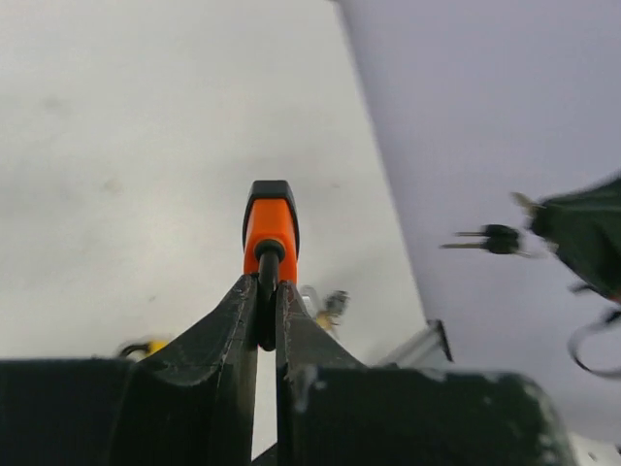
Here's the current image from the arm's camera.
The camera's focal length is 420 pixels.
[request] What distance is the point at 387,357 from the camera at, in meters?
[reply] 0.751m
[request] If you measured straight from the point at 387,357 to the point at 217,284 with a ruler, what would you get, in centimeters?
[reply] 37.8cm
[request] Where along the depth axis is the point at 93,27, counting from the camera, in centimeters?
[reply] 46.3cm
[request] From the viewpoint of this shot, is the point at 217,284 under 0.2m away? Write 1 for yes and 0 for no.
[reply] 0
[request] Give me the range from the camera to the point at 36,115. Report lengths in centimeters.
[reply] 39.6cm
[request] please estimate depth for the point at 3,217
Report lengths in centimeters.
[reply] 35.7cm
